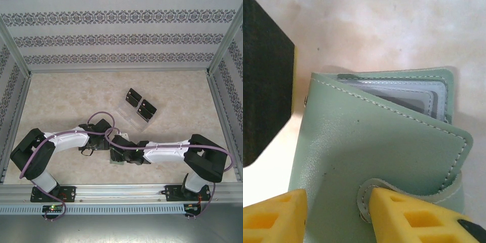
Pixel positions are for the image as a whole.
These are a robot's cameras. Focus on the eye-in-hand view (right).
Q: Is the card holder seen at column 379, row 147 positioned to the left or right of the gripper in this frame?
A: Right
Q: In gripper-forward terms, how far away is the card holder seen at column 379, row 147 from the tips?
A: 0.009 metres
